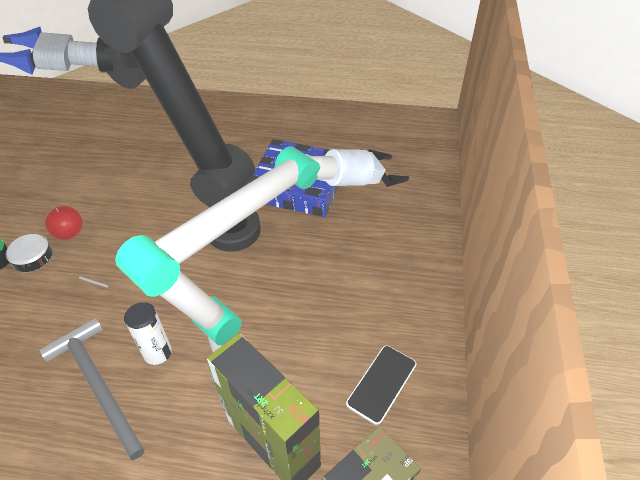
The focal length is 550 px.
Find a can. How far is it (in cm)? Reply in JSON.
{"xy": [148, 333], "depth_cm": 92.9}
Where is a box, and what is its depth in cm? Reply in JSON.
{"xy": [267, 409], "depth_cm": 72.4}
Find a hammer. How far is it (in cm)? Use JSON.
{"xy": [96, 383], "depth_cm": 96.0}
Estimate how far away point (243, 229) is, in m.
1.18
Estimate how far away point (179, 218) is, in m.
1.25
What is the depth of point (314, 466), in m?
0.86
